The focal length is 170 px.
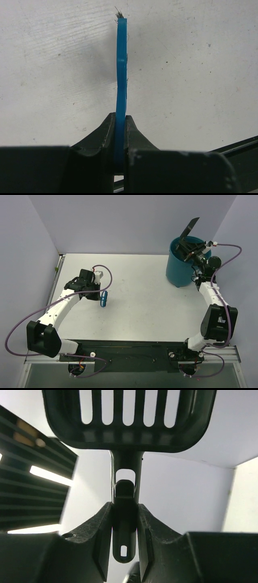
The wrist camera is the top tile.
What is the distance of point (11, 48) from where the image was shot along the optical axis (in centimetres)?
22.8

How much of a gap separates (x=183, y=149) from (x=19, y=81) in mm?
321

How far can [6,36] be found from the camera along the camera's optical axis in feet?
0.731

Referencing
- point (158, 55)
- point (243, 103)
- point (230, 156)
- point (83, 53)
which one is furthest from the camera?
point (230, 156)

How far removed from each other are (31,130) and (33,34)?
155 millimetres

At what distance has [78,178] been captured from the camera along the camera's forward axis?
0.050 meters

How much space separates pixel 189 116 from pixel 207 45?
130 millimetres

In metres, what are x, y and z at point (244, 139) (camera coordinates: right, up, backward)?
(0.253, -0.095, -0.359)

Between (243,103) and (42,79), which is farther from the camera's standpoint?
(243,103)

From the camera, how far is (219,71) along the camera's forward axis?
295mm

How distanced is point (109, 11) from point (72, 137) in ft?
0.702

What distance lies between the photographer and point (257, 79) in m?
0.314

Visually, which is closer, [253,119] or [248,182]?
[253,119]

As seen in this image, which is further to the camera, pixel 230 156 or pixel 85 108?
pixel 230 156

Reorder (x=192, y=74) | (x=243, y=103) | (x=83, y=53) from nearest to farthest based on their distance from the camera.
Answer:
(x=83, y=53), (x=192, y=74), (x=243, y=103)

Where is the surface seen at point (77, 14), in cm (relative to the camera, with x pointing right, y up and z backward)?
(-7.2, 11.5, -22.9)

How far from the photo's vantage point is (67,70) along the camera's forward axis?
0.251m

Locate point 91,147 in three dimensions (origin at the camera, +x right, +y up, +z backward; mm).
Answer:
(-18, -25, -77)

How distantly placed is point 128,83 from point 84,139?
0.628 feet

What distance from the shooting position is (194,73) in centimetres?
28.8

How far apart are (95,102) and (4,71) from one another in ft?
0.460

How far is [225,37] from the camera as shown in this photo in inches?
10.90

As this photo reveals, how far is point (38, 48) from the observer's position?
0.235 meters
